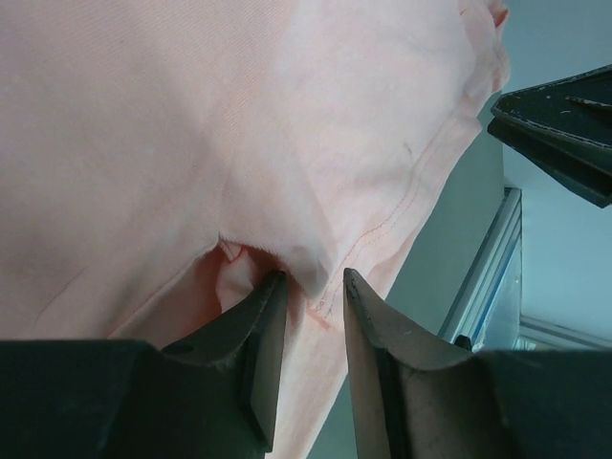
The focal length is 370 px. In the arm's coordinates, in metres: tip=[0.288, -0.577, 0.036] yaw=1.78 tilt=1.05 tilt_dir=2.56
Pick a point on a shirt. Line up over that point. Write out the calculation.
Shirt: at (191, 115)
Where the gripper would land: (313, 278)
Offset right in the picture: about -0.050 m
Offset up in the picture: about 0.060 m
Picture right, in the arm's axes = (cos(yaw), sin(yaw)) = (cos(1.78), sin(1.78)) = (-0.208, 0.978)
Picture up, in the arm's axes = (-sin(yaw), cos(yaw)) = (-0.978, -0.208)
Move = offset right * picture right + offset up * picture up = -0.050 * (-0.208, 0.978) + 0.060 * (-0.978, -0.208) = (-0.048, -0.061) m
New position = tip + move = (0.288, -0.577) + (-0.048, -0.061) = (0.240, -0.638) m
Distance to move = sqrt((-0.048)^2 + (-0.061)^2) = 0.078 m
Lined up before moving (within 0.02 m)? 0.078 >= 0.02, so no
